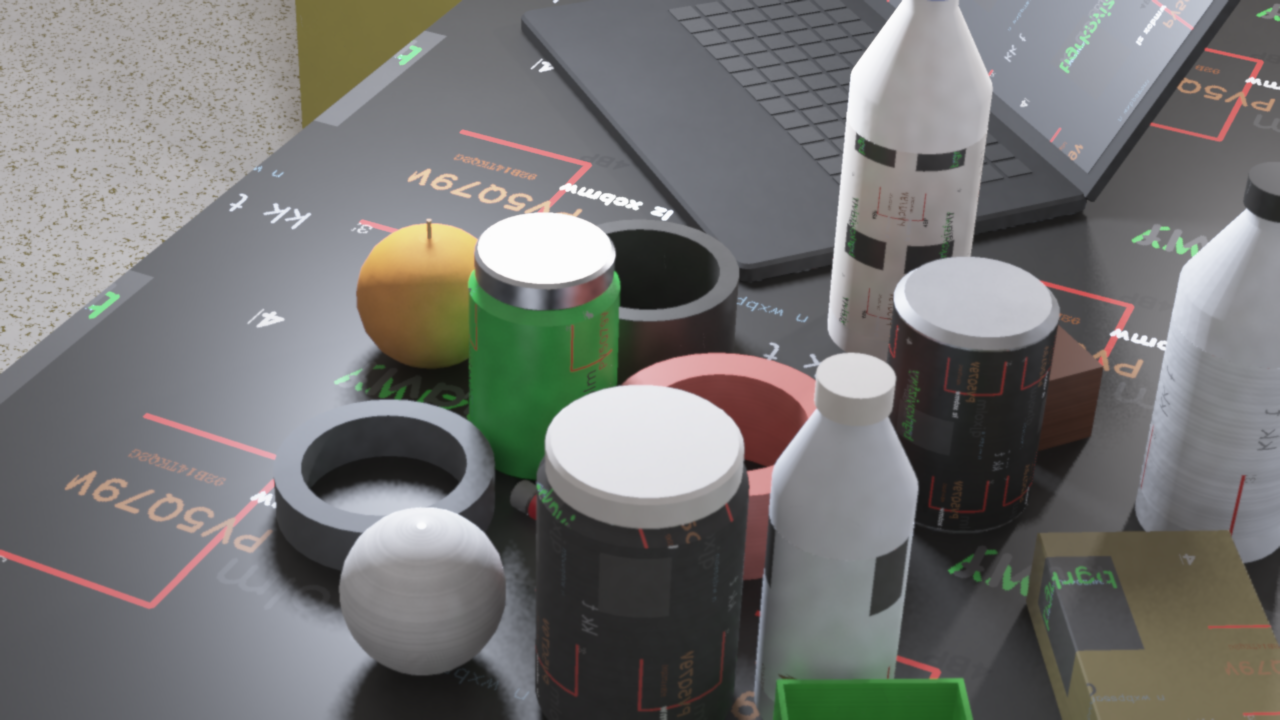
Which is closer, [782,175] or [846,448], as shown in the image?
[846,448]

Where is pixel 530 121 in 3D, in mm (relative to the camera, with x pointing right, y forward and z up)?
(-65, 1379, 143)

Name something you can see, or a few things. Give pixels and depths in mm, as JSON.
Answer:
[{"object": "can", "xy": [971, 387], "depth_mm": 1015}, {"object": "jar", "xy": [538, 330], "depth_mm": 1033}]

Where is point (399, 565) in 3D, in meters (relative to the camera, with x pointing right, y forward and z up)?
(-0.098, 0.936, -0.083)

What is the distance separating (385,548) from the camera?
94.2cm

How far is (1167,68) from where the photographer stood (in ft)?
4.220

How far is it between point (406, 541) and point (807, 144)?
487 millimetres

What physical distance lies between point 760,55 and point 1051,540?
0.517 m

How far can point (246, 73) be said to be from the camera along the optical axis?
2.936 meters

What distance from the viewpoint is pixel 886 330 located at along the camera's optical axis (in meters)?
1.166

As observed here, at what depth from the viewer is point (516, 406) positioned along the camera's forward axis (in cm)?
105.9

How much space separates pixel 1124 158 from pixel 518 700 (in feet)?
1.745

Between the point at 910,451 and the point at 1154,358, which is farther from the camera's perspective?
the point at 1154,358

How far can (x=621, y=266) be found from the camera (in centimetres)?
120.0

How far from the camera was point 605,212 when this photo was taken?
4.247ft

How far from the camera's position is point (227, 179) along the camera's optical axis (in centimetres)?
271.6

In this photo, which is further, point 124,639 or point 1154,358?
point 1154,358

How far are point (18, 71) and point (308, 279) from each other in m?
1.829
